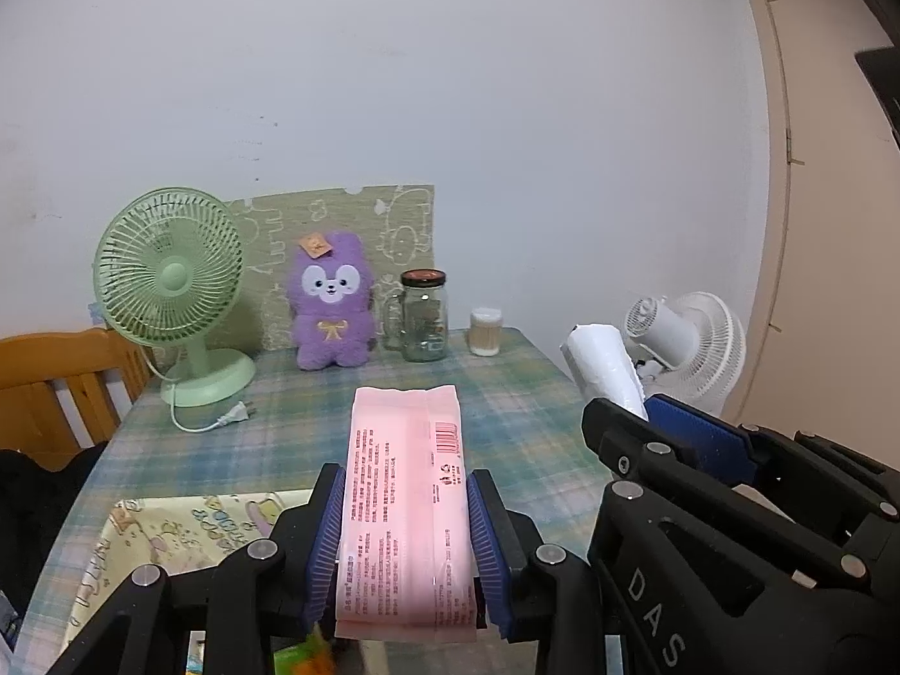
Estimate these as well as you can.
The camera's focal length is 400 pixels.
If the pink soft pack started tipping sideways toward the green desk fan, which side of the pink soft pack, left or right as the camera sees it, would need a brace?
left
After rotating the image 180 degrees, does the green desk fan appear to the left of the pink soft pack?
no
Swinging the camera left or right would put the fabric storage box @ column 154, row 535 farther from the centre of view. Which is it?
right
